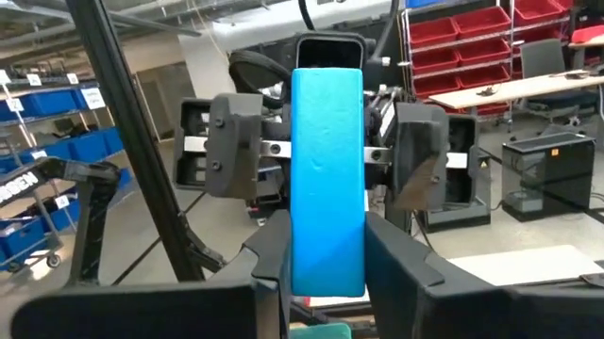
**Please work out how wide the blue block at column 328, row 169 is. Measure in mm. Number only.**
22

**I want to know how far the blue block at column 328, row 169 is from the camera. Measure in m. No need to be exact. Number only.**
0.09

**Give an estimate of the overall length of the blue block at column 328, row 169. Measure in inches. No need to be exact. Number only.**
3

